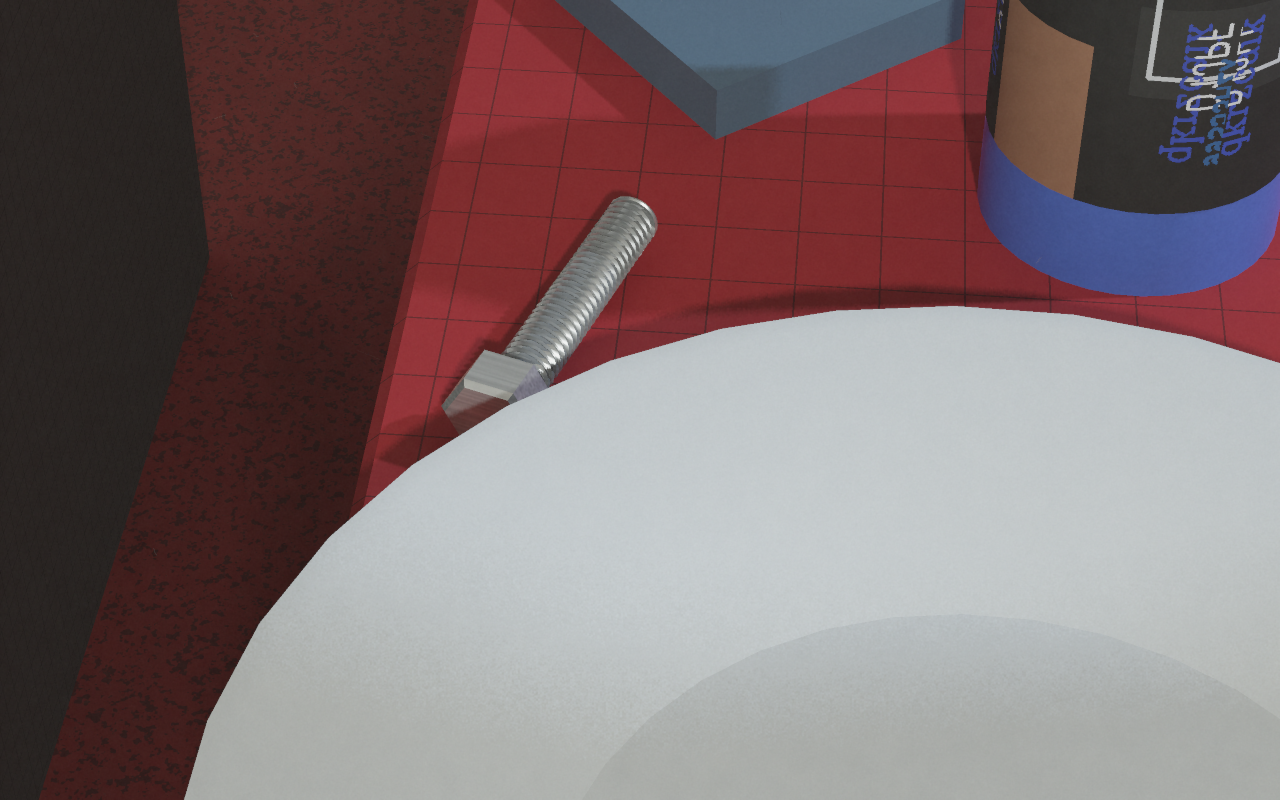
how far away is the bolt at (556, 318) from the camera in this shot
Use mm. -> 380
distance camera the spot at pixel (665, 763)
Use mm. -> 329
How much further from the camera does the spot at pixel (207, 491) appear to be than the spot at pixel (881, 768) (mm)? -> 1030
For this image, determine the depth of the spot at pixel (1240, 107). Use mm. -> 378
